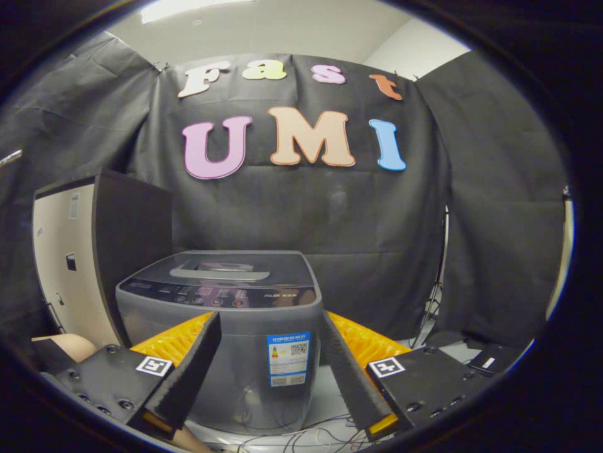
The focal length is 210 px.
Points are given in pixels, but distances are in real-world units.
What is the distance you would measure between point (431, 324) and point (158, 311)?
4.606 feet

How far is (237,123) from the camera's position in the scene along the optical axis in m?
0.689

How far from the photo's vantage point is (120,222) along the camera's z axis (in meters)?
0.284

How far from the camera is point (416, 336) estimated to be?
37.29 inches

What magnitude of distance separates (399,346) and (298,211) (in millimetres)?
676

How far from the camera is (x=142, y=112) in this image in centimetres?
59.0

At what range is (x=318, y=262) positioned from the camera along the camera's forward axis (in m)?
0.754

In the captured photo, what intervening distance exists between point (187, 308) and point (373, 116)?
102.9cm

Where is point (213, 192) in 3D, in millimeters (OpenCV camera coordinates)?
(-327, -149, 718)

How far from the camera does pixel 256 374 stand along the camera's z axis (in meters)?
0.241

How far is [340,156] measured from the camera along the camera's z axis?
2.465 feet

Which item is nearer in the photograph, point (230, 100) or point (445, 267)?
point (230, 100)

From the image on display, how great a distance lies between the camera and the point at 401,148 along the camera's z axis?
31.57 inches

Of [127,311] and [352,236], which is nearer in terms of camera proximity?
[127,311]

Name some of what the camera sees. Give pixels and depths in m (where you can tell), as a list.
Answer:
- washing machine (227, 326): 0.231 m
- dark control panel (219, 294): 0.283 m
- tall cabinet (90, 264)

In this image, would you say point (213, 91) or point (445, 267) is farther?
point (445, 267)

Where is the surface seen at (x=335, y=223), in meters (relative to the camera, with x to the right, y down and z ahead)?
(0.126, -0.015, 0.764)

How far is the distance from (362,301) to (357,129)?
0.828 meters
